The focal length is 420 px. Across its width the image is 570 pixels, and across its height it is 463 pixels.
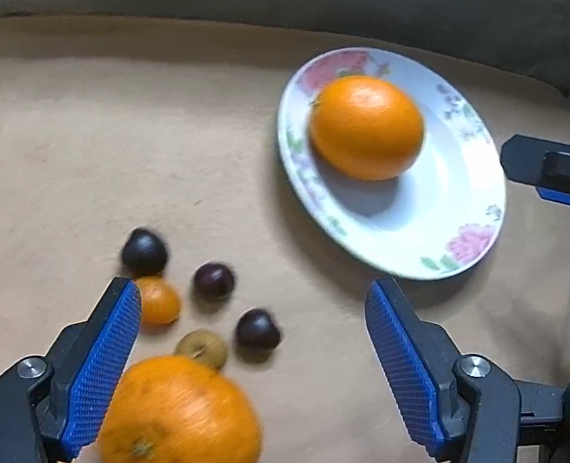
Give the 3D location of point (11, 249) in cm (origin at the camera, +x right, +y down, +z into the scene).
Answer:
(-15.4, 1.5, 20.1)

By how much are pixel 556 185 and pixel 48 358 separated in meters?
0.173

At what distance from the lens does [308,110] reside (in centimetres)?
27.0

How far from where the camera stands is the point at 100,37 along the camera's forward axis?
10.24 inches

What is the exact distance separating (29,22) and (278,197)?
0.729 ft

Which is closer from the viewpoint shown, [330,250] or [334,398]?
[334,398]

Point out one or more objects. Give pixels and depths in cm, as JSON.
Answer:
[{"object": "tan cloth", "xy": [3, 157], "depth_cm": 21.5}, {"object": "dark plums", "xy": [145, 250], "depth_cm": 20.9}, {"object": "loose orange", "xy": [179, 429], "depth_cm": 14.8}]

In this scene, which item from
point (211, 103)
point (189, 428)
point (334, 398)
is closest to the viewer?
point (189, 428)

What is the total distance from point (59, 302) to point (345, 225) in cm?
16.9

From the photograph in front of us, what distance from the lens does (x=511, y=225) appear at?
12.65 inches

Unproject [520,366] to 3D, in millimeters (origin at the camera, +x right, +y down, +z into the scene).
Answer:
(180, 109, 273)

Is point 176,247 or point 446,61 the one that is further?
point 446,61

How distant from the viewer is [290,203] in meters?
0.266

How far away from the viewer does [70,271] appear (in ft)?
0.688

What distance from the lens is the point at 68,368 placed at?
76mm

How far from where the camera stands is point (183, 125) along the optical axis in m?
0.261

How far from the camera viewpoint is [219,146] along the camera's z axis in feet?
0.866

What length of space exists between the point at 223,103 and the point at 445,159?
0.175 m
